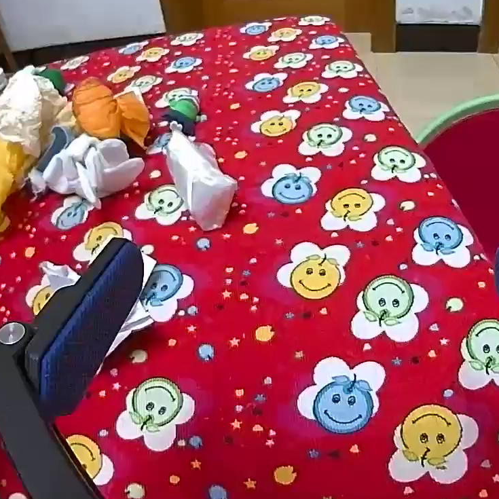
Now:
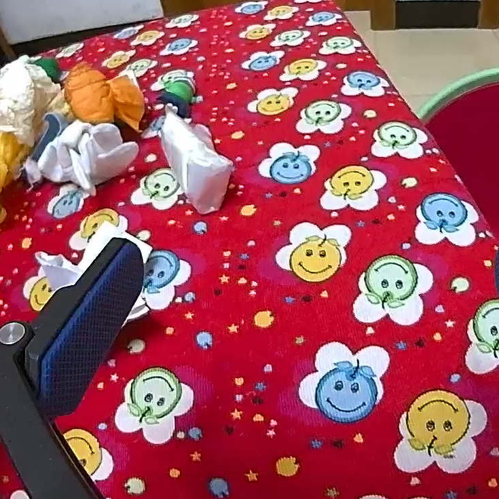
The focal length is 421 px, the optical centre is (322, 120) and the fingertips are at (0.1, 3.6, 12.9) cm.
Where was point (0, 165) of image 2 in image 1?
[5, 174]
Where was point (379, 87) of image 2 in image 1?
[379, 111]
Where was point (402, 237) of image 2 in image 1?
[400, 259]
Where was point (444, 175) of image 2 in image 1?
[441, 199]
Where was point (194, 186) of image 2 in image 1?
[198, 203]
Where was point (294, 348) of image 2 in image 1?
[293, 362]
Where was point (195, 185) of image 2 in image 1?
[199, 203]
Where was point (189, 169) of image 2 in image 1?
[194, 187]
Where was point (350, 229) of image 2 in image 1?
[349, 250]
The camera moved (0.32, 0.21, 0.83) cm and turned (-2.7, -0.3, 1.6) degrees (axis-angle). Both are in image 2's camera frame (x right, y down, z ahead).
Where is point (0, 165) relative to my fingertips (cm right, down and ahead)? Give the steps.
Same point in image 1: (5, 174)
Lens distortion: too large to triangulate
Depth ≈ 23.0 cm
Right of the camera ≈ -22.7 cm
Down from the camera ≈ 3.2 cm
From the fingertips = (right, down, depth) − fingertips = (-22.7, 3.2, 23.0) − (0.1, 3.6, 12.9) = (-22.8, -0.4, 10.1) cm
Between the fingers? no
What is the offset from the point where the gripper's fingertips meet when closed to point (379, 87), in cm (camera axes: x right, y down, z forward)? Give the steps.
Same point in image 1: (379, 111)
Lens distortion: small
With the camera's turn undone = (379, 111) rotated by (2.7, 0.3, -1.6) degrees = (381, 89)
Shift in x = 381 − 379 = 2 px, too small to triangulate
Depth ≈ 32.8 cm
Right of the camera = (x − centre x) × depth ÷ focal length = (379 − 322) × 32.8 ÷ 421 = 4.4 cm
Down from the camera = (y − centre y) × depth ÷ focal length = (87 − 120) × 32.8 ÷ 421 = -2.6 cm
From the fingertips = (right, down, depth) − fingertips = (4.4, -2.6, 32.8) − (0.1, 3.6, 12.9) = (4.3, -6.2, 19.9) cm
Between the fingers? no
